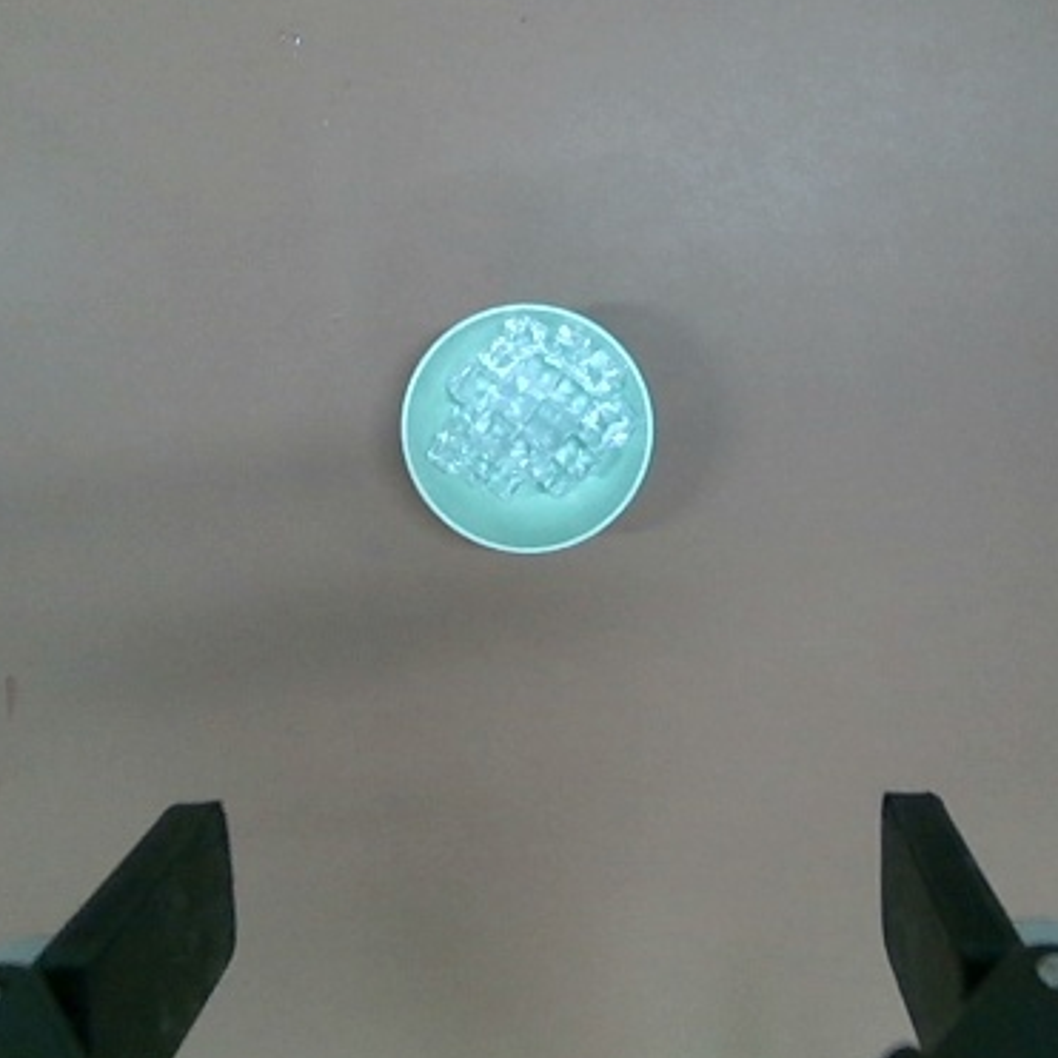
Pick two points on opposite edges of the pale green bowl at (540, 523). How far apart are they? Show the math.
True span ≈ 13.4 cm
Edge pixels: (403, 429), (651, 429)
Apparent span = 651 - 403 = 248 px
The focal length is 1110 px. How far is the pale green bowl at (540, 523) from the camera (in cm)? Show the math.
Depth = focal length × true span / apparent span = 1110 × 13.4 / 248 = 60.0 cm
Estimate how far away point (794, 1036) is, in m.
0.690
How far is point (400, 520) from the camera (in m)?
0.643
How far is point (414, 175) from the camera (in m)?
0.620
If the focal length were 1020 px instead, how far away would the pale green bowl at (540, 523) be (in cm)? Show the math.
Depth = focal length × true span / apparent span = 1020 × 13.4 / 248 = 55.1 cm
